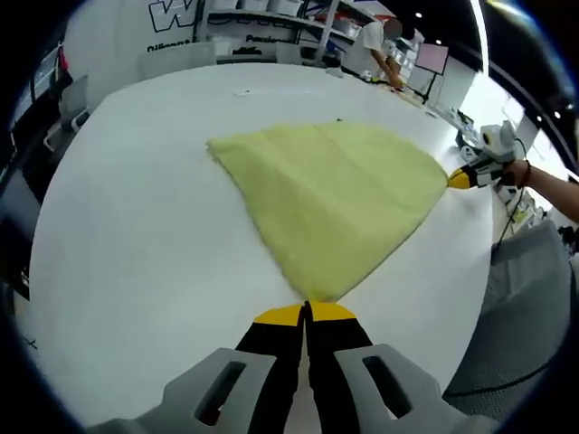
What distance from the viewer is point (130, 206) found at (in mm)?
142

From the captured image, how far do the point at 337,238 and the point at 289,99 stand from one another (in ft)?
1.175

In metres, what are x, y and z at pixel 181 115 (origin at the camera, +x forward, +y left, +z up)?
(0.268, 0.204, 0.183)

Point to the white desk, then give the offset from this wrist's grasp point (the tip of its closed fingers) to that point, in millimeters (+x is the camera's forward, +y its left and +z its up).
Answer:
[136,235], offset (3, 137, 34)

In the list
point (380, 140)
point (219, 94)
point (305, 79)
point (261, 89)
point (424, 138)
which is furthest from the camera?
point (305, 79)

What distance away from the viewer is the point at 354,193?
20.6 centimetres

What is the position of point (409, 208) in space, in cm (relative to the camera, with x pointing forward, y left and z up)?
(21.0, -14.5, 1.0)

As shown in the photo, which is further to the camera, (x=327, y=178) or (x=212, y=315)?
(x=327, y=178)

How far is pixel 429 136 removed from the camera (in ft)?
1.617

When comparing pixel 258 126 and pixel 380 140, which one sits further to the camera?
pixel 380 140

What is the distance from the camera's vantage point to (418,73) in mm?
2841

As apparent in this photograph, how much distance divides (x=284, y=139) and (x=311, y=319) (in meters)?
0.228

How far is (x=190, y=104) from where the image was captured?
0.303 metres

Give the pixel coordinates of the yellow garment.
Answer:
(339, 194)

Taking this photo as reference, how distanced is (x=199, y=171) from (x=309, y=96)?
38.3 centimetres

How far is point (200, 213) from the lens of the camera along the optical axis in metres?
0.155

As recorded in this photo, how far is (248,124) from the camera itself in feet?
0.881

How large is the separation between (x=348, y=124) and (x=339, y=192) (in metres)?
0.211

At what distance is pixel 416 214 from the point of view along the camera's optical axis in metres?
0.206
